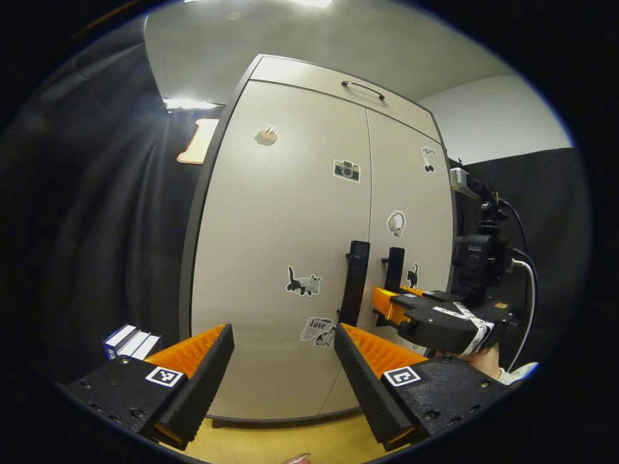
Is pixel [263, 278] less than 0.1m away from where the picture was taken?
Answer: No.
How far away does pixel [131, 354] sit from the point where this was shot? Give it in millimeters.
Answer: 237mm.
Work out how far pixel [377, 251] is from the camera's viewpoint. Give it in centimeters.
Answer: 32.7cm.
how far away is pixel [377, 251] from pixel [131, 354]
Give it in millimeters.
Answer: 560mm.
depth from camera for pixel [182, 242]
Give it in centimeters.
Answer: 71.1cm.
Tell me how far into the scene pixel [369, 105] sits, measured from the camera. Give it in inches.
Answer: 14.7in.
